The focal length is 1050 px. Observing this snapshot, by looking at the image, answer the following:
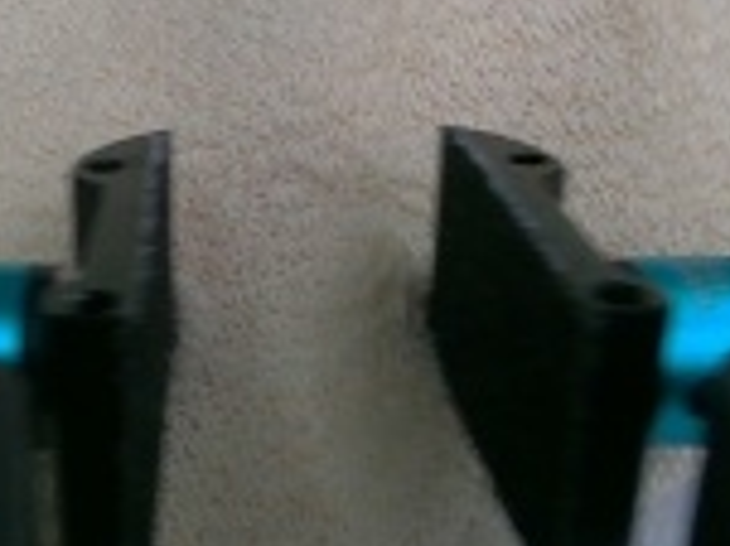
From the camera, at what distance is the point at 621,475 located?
0.08 metres

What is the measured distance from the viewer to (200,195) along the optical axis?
0.12 meters

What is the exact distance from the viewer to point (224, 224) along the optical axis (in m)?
0.12

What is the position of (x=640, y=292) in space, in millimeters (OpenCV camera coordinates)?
(18, 1, 75)

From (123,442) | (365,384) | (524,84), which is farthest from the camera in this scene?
(524,84)

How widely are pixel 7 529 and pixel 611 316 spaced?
0.04 m

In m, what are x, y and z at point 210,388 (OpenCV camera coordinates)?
(-0.016, 0.012, 0.107)

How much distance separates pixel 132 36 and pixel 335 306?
0.06 metres

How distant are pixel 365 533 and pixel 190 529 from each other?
1.6 cm

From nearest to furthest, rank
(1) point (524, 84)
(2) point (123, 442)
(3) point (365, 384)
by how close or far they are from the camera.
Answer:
1. (2) point (123, 442)
2. (3) point (365, 384)
3. (1) point (524, 84)

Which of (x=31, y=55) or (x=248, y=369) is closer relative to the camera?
(x=248, y=369)

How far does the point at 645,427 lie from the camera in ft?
0.25

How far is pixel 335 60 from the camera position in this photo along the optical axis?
0.459ft

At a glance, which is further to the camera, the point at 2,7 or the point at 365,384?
the point at 2,7

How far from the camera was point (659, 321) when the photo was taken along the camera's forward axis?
73 mm

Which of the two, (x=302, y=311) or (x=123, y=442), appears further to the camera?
(x=302, y=311)

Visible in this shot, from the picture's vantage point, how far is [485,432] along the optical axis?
9.1 centimetres

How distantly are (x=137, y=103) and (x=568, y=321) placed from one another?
8.2 cm

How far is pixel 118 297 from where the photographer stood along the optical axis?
2.87 inches

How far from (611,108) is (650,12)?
0.067 feet

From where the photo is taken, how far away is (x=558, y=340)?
0.08 meters

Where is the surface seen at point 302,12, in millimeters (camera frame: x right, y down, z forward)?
(-9, -36, 145)

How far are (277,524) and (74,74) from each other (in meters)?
0.07
